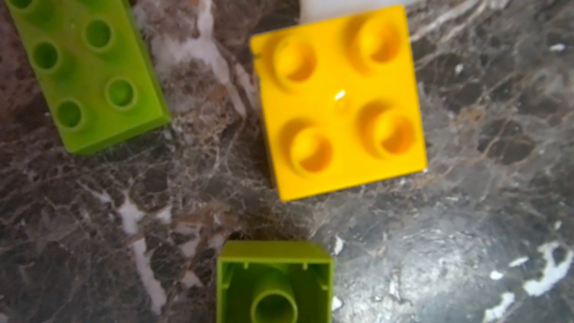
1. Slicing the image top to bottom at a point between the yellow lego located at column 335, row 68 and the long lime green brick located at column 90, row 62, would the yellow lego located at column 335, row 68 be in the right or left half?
Right.
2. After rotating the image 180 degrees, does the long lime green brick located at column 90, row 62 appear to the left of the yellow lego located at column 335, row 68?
No.
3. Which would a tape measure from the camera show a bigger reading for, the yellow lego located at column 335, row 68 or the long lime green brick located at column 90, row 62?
The long lime green brick.
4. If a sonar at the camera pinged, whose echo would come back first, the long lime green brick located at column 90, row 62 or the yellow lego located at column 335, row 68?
The yellow lego.
